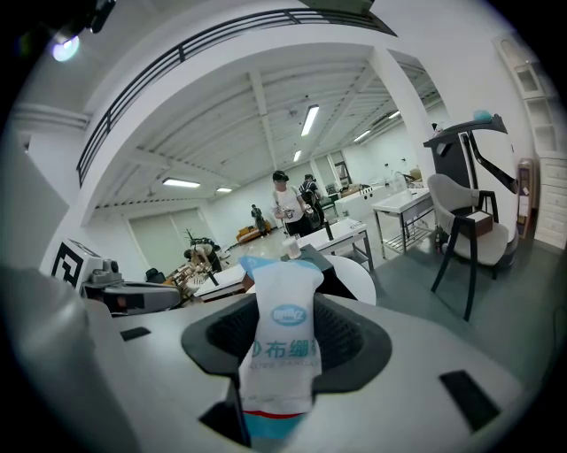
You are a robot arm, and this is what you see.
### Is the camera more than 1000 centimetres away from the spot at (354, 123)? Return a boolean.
false

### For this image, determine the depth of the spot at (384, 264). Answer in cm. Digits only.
129.3

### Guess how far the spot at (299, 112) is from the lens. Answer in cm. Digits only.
265.0

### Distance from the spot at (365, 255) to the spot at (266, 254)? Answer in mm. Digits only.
3340

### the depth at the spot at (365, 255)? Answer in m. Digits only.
1.347

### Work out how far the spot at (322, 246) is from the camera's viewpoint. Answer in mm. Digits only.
1191

